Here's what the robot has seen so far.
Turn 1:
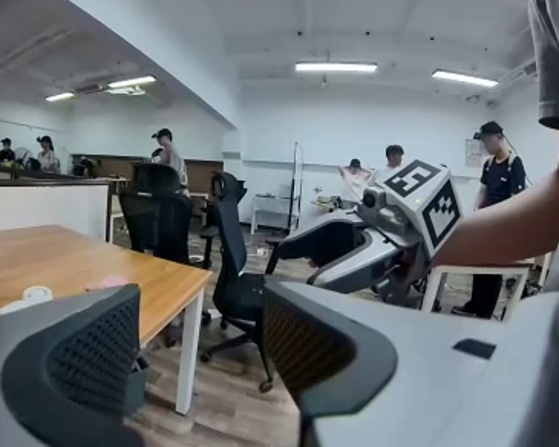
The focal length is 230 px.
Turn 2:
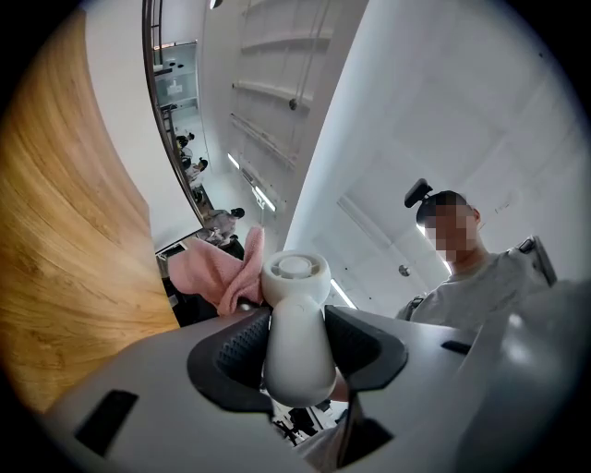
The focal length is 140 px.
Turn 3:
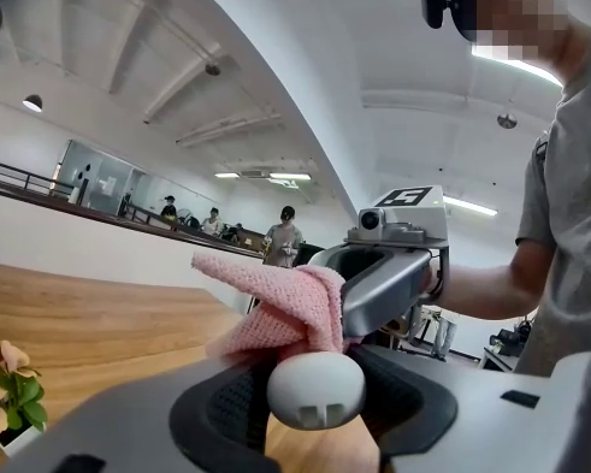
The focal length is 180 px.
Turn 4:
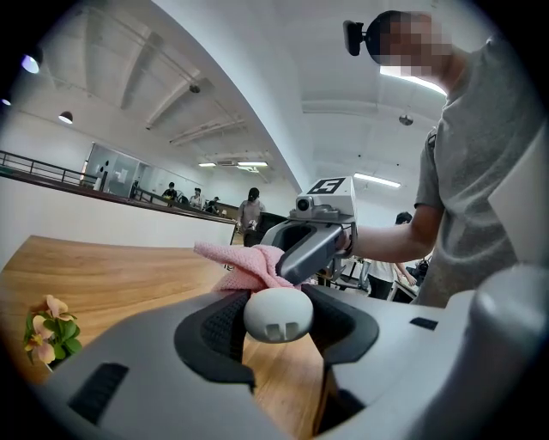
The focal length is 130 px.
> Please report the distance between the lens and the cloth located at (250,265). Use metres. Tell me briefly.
0.09 metres.
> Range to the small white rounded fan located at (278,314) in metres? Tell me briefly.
Roughly 0.07 metres from the viewpoint.
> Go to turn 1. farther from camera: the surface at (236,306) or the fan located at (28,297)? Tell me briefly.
Looks like the surface at (236,306).
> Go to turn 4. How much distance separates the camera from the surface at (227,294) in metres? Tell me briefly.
0.08 metres, roughly.
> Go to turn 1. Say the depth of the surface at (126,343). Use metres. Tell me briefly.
About 0.08 metres.
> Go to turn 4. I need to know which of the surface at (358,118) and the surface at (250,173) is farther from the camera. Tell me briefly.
Farther: the surface at (250,173)
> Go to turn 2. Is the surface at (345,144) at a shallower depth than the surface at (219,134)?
yes
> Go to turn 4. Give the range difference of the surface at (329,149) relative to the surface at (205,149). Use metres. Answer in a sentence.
Depth difference is -1.57 metres.
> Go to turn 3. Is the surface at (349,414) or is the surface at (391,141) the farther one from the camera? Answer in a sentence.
The surface at (391,141) is farther.
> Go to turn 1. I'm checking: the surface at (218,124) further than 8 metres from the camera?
no
